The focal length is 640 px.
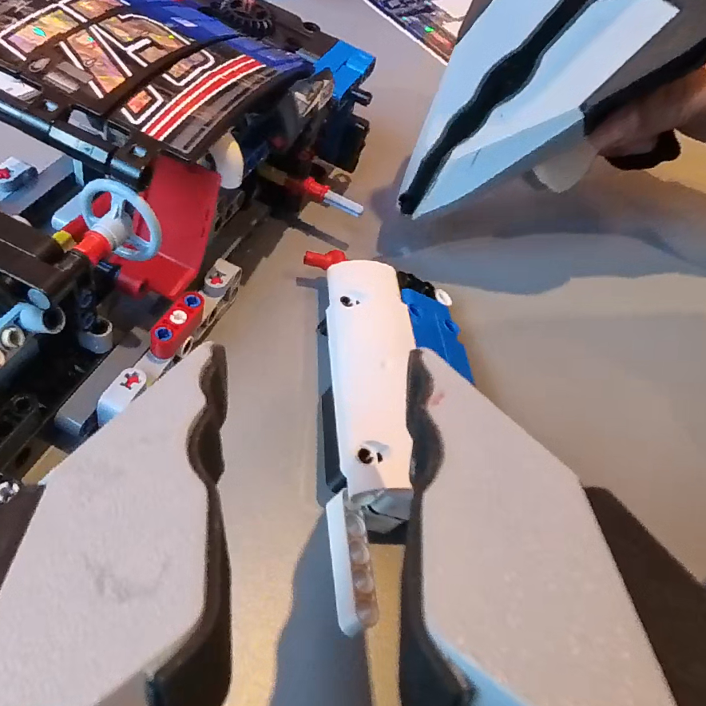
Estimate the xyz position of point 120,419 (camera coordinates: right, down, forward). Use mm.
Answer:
(-39, 12, 104)

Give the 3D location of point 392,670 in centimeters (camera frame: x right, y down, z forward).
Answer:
(1.0, 8.5, 16.2)

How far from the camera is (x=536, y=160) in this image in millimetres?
240

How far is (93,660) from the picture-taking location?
6.4 centimetres

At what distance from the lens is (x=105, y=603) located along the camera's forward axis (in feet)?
0.23

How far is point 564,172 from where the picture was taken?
272mm

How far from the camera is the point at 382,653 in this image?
0.17 m

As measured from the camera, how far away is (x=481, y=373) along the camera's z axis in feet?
0.79

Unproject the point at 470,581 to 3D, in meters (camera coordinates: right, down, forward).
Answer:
(0.014, 0.028, 0.077)

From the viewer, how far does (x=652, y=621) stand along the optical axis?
72mm

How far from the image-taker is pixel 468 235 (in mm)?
288

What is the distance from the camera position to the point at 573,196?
32.9 cm
